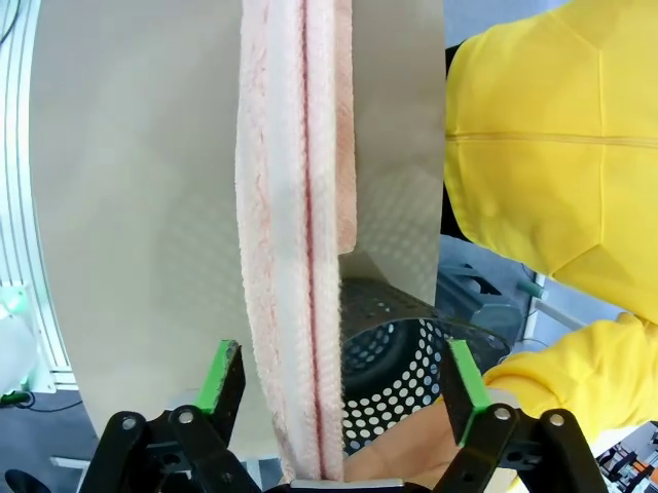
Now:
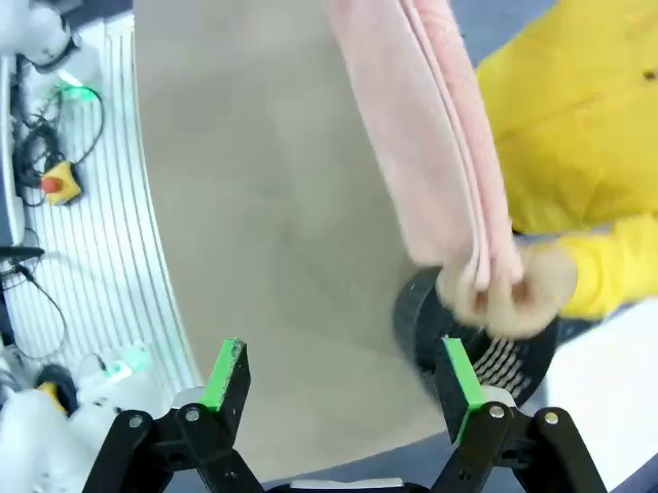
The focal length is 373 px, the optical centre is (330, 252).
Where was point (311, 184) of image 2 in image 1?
[223, 143]
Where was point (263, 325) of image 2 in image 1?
[138, 306]
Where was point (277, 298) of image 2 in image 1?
[156, 279]
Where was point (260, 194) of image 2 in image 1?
[156, 145]
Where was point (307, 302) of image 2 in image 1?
[192, 290]
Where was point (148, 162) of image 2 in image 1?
[34, 82]
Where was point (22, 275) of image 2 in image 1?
out of view
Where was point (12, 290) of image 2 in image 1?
out of view
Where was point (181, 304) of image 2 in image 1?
[49, 266]
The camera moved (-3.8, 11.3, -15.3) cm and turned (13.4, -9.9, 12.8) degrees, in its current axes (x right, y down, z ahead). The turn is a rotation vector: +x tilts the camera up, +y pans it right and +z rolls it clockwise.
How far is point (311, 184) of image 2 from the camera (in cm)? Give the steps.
Same point in image 1: (223, 143)
Lens distortion: too large to triangulate
Depth by eye ≈ 64.1 cm
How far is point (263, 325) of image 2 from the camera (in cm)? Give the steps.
Same point in image 1: (138, 306)
Lens distortion: too large to triangulate
Depth by eye ≈ 63.2 cm
